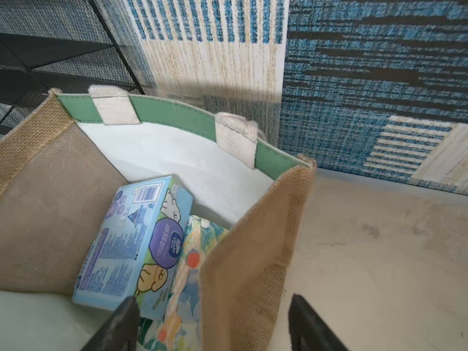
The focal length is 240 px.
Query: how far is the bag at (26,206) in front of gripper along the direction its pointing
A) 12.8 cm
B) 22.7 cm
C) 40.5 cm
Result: A) 12.8 cm
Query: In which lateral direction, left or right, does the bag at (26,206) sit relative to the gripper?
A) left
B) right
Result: A) left
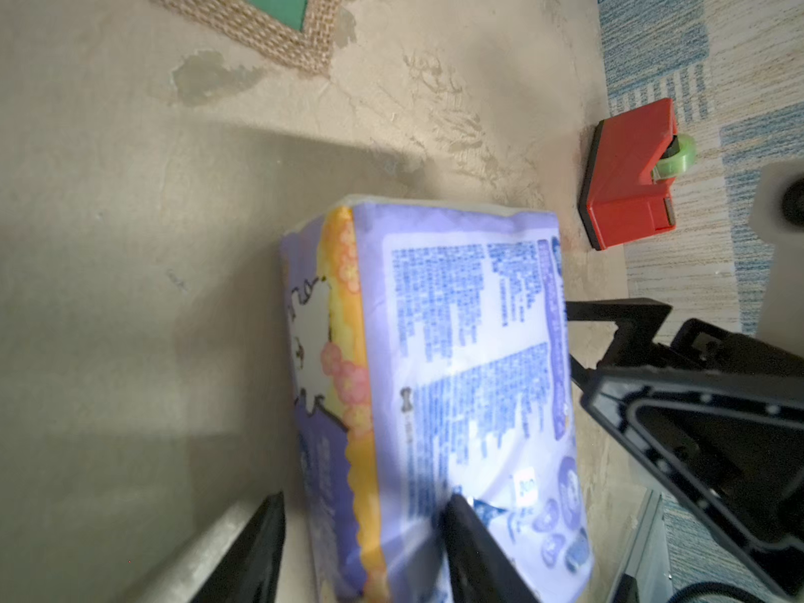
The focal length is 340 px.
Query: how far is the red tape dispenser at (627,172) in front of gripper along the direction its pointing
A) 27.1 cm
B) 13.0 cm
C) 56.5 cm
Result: A) 27.1 cm
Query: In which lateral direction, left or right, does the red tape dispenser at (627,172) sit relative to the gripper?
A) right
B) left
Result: A) right
